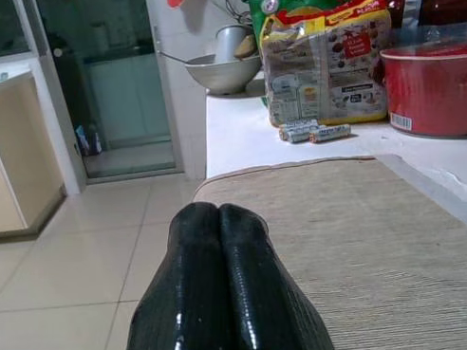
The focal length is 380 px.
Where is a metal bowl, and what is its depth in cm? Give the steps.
Location: (230, 77)
Edges: (191, 74), (255, 74)
Size in pixels = 255 - 191 = 64 px
Actual size ≈ 12.1 cm
Distance = focal length · actual size / size in pixels = 380 · 12.1 / 64 = 71.8 cm
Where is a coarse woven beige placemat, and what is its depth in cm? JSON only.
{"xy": [387, 267], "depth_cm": 23.3}
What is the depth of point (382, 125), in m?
0.46
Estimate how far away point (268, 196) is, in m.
0.34
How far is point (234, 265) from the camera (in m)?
0.07
